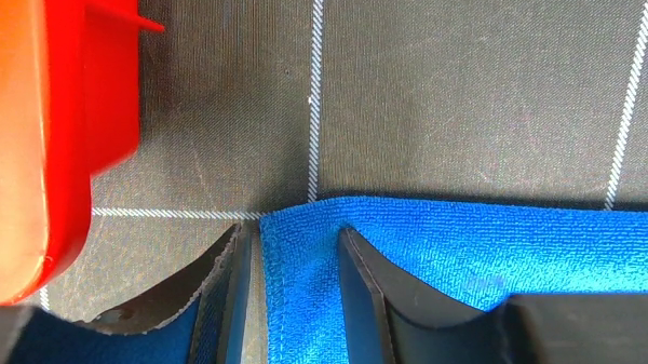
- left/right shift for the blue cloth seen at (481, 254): 0.066 m right.
